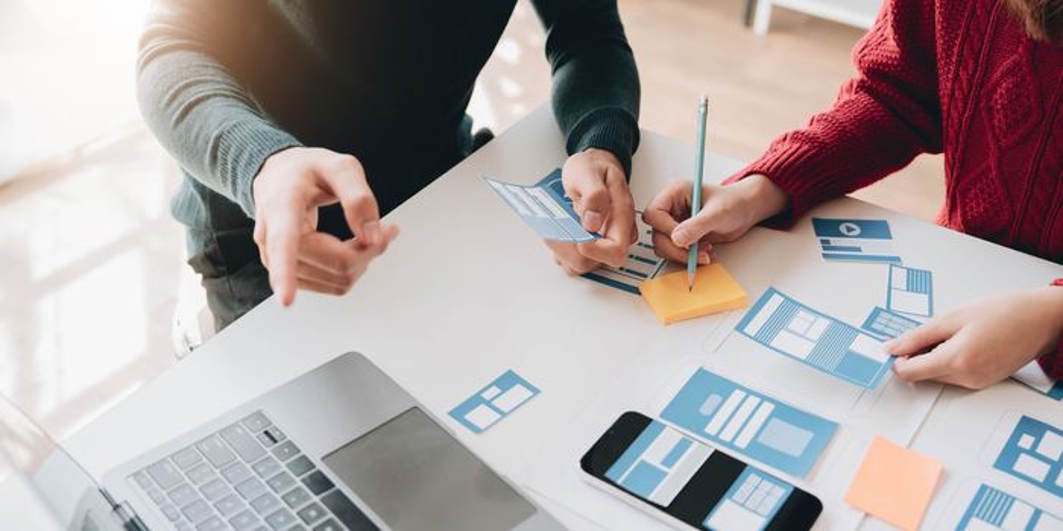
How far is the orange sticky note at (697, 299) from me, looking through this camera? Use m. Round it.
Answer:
I'd say 1.12 meters.
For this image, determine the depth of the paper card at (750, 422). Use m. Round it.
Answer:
1.02 meters from the camera.
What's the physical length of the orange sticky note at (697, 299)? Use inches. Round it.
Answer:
About 3 inches.
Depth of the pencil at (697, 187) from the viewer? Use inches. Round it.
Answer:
That's 45 inches.
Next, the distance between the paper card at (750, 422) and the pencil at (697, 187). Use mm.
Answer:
Roughly 218 millimeters.
